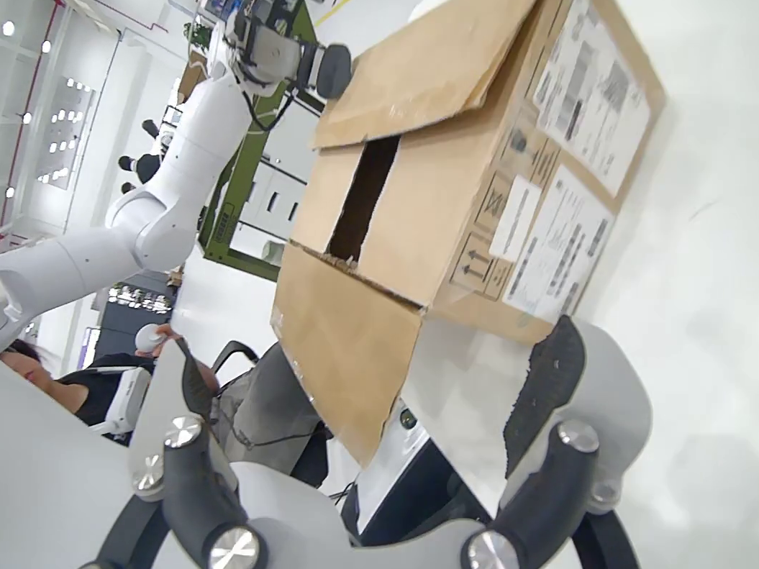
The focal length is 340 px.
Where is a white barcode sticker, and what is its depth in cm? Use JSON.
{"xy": [570, 231], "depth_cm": 25.9}
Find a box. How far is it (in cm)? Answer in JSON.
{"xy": [480, 147], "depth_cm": 20.3}
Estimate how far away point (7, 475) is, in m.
0.23
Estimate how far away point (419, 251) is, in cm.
22.9
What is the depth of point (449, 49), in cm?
23.0
